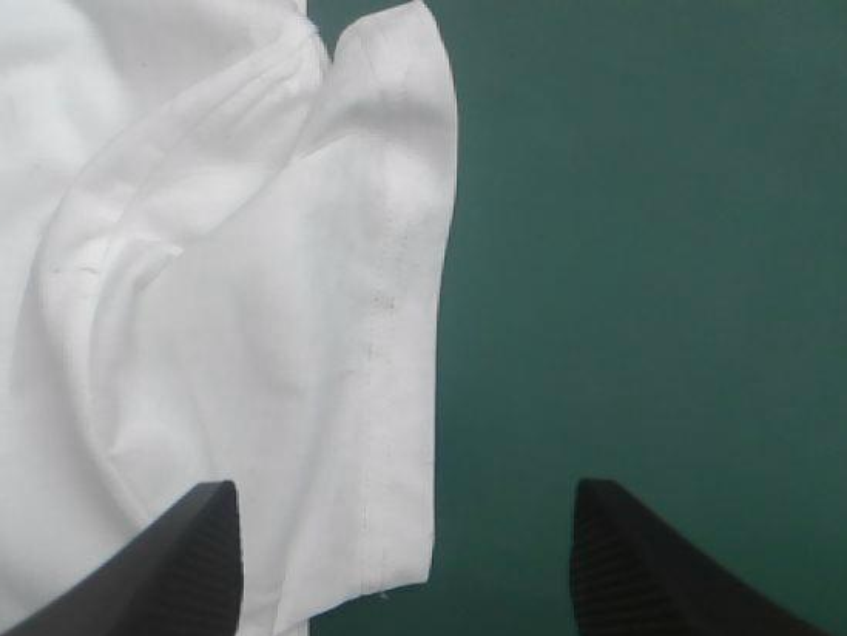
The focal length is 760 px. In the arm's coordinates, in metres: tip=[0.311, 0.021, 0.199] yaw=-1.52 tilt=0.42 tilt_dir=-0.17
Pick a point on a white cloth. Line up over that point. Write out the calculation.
White cloth: at (176, 219)
Where the gripper would land: (359, 453)
Gap right in the picture ≈ -0.057 m
Gap up in the picture ≈ 0.070 m
Picture right, in the arm's axes = (cos(yaw), sin(yaw)) = (cos(-1.52), sin(-1.52)) = (0.051, -0.999)
Picture up, in the arm's axes = (-sin(yaw), cos(yaw)) = (0.999, 0.051)
Move = gap right · picture right + gap up · picture up = -0.057 · (0.051, -0.999) + 0.070 · (0.999, 0.051) = (0.067, 0.061) m
New position = tip + move = (0.311, 0.021) + (0.067, 0.061) = (0.378, 0.082) m
Distance to move = √(0.067² + 0.061²) = 0.091 m
Lined up before the move (within 0.02 m)? 0.091 ≥ 0.02, so no
